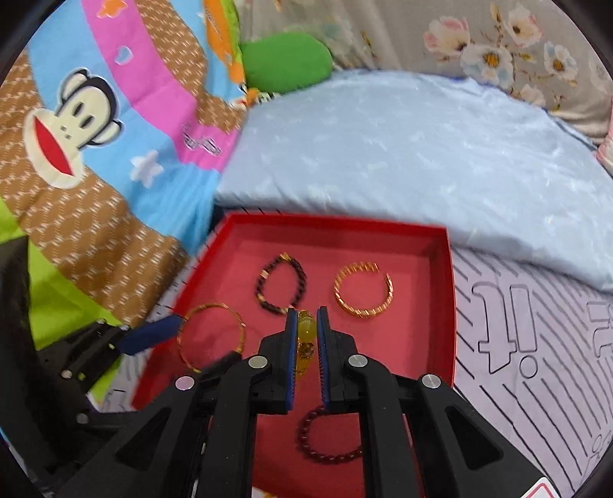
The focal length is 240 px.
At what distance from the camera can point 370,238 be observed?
24.1cm

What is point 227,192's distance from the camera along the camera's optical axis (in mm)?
330

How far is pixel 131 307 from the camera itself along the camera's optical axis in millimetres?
254

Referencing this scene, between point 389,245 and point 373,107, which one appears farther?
point 373,107

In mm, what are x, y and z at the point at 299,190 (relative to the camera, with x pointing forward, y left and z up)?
(286, 10, 83)

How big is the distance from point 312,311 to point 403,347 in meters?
0.093

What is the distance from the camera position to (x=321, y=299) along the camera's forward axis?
23.4 centimetres

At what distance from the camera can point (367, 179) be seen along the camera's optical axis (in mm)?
282

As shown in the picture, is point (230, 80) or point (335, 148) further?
point (230, 80)

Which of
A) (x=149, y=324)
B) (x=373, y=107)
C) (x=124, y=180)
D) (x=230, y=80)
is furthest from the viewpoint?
(x=230, y=80)

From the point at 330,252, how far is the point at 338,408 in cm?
21.0

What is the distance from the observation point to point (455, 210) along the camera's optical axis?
0.228m

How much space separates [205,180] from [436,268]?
35.6 cm

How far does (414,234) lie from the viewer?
0.217 metres

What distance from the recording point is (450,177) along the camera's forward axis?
0.263m

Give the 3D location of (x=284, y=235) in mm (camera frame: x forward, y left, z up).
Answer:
(277, 27, 26)

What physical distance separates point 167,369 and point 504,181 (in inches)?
19.14
